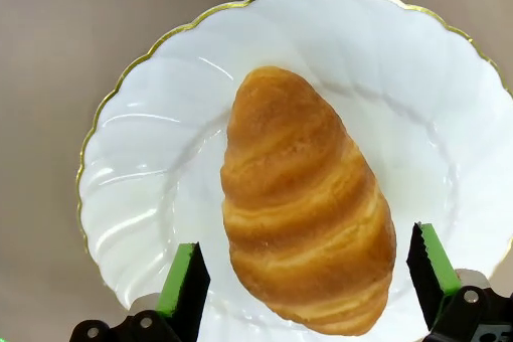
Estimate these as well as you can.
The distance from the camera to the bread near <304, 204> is twelve centimetres.
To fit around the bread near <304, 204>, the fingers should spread six centimetres.
